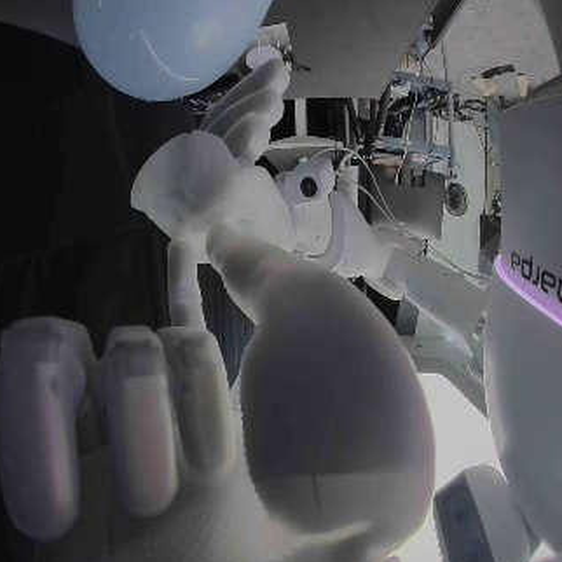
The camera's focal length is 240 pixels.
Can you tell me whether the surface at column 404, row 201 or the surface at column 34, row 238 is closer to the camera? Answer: surface at column 34, row 238
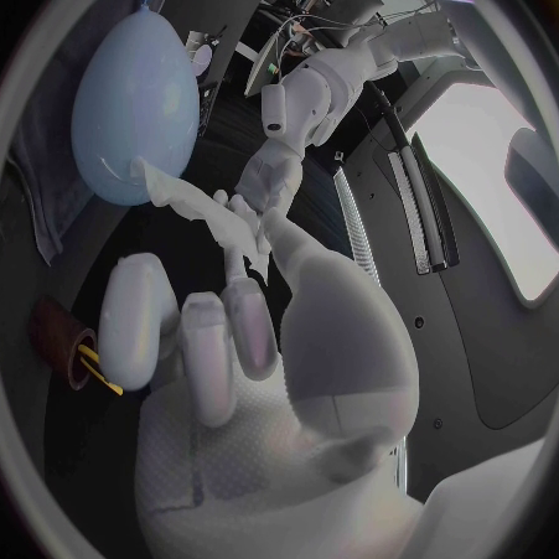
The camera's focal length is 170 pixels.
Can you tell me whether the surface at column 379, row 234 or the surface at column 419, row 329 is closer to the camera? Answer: surface at column 419, row 329
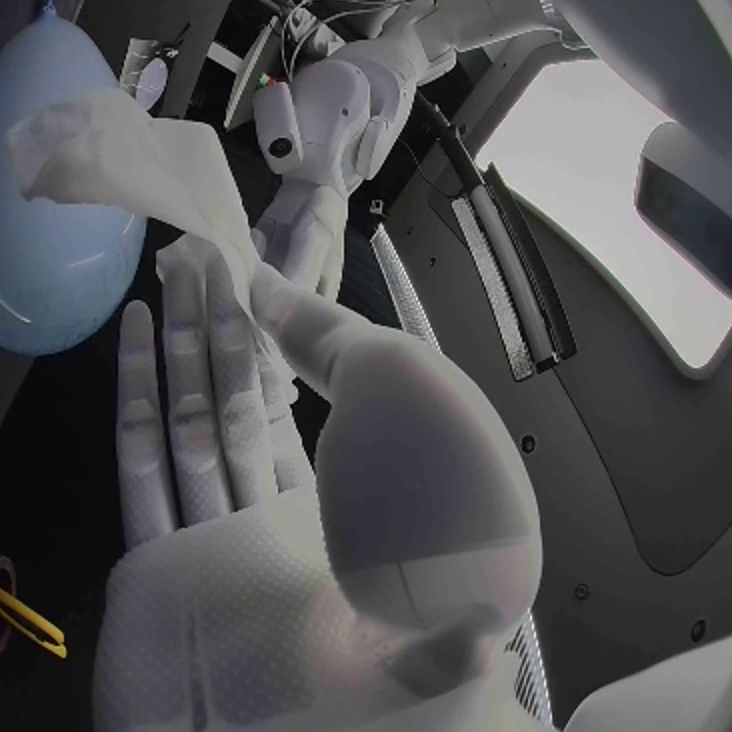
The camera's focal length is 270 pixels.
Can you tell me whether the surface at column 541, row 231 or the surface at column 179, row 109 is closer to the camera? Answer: surface at column 179, row 109
